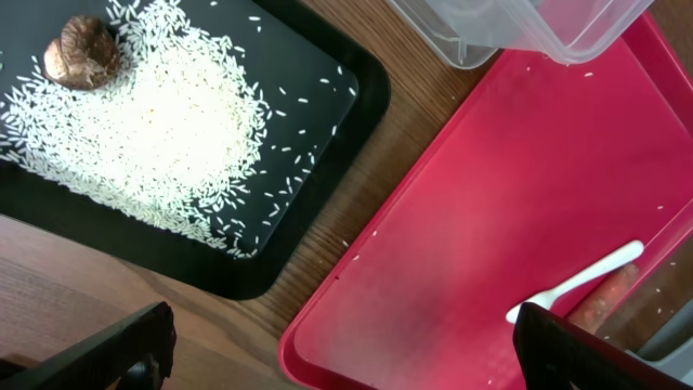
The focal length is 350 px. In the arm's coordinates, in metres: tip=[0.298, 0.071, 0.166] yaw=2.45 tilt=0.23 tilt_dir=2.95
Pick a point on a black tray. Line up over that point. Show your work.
Black tray: at (37, 200)
Where the gripper would land: (297, 161)
Offset right in the picture ≈ -0.165 m
Offset up in the picture ≈ -0.016 m
Picture right, in the arm's axes = (cos(yaw), sin(yaw)) = (cos(2.45), sin(2.45)) = (-0.770, 0.638)
Picture up, in the arm's axes = (-sin(yaw), cos(yaw)) = (-0.638, -0.770)
Move = offset right × picture right + offset up × picture up = -0.165 × (-0.770, 0.638) + (-0.016) × (-0.638, -0.770) = (0.137, -0.093) m
New position = tip + move = (0.298, 0.071) + (0.137, -0.093) = (0.435, -0.022) m
Distance to move = √(0.137² + (-0.093)²) = 0.166 m
Lined up to begin with (within 0.02 m)? 0.166 ≥ 0.02, so no
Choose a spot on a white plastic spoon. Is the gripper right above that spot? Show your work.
White plastic spoon: at (629, 252)
Where the gripper would land: (297, 161)
Offset right in the picture ≈ 0.335 m
Offset up in the picture ≈ -0.108 m
Picture right, in the arm's axes = (cos(yaw), sin(yaw)) = (cos(2.45), sin(2.45)) = (-0.770, 0.638)
Picture up, in the arm's axes = (-sin(yaw), cos(yaw)) = (-0.638, -0.770)
Move = offset right × picture right + offset up × picture up = 0.335 × (-0.770, 0.638) + (-0.108) × (-0.638, -0.770) = (-0.189, 0.297) m
New position = tip + move = (0.298, 0.071) + (-0.189, 0.297) = (0.109, 0.368) m
Distance to move = √((-0.189)² + 0.297²) = 0.352 m
Lined up (within 0.02 m)? 0.352 ≥ 0.02, so no
